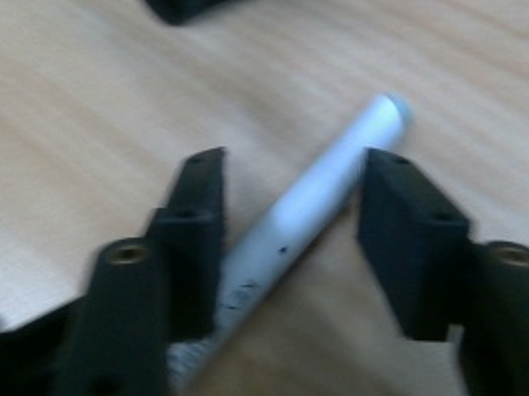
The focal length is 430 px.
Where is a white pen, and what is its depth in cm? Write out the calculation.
Location: (308, 197)
Edges: (260, 221), (299, 254)
Span in pixels = √((299 − 260)² + (254 − 221)²) = 51 px
Physical span ≈ 1.3 cm
Distance = focal length × physical span / span in pixels = 430 × 1.3 / 51 = 11.0 cm
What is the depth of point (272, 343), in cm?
10.1
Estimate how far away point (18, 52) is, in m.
0.138
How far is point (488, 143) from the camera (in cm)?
12.1
